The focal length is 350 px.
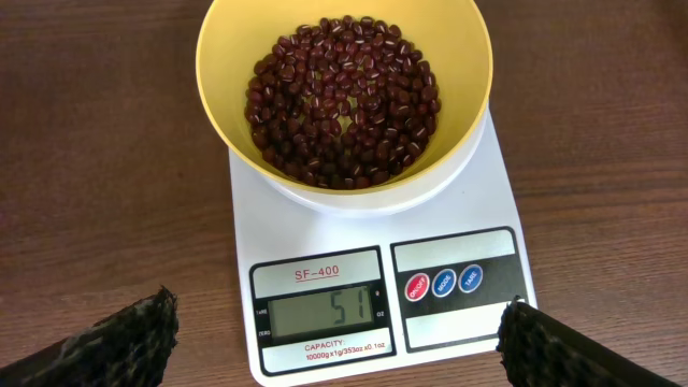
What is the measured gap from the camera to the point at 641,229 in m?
0.213

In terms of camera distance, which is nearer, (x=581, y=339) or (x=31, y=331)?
(x=581, y=339)

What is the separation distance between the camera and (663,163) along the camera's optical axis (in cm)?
22.5

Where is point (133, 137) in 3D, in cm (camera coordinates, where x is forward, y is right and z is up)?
(21.8, -13.3, 3.6)

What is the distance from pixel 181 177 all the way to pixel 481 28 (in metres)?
0.181

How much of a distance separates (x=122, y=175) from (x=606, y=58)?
13.16 inches

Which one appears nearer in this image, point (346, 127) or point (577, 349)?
point (577, 349)

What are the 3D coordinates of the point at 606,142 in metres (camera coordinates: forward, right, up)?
(0.227, 0.173, 0.034)

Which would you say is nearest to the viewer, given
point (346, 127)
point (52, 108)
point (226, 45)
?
point (226, 45)

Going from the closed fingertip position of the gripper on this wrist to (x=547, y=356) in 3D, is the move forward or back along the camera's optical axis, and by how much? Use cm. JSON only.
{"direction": "back", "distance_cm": 1.7}

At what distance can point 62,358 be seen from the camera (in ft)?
0.197

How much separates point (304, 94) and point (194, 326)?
139 millimetres

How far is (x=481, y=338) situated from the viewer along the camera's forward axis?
0.588ft

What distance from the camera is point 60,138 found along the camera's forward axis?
0.217 m

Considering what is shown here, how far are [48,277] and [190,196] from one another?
3.49 inches

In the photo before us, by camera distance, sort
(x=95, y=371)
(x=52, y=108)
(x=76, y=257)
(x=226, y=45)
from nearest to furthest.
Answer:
(x=95, y=371), (x=226, y=45), (x=76, y=257), (x=52, y=108)

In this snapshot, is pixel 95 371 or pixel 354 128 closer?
pixel 95 371

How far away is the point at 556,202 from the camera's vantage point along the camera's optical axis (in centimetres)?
21.6

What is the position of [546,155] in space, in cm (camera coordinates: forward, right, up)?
(22.4, 13.0, 2.5)

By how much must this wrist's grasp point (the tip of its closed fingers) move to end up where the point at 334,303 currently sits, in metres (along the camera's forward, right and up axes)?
(0.083, -0.004, -0.022)

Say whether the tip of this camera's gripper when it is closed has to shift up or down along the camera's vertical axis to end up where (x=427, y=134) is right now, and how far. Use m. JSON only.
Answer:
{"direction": "up", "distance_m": 0.062}

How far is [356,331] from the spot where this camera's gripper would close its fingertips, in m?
0.090

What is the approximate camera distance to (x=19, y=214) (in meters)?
0.203

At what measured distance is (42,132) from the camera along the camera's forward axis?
0.217m

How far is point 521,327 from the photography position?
8.9 centimetres

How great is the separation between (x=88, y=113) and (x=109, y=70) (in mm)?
33
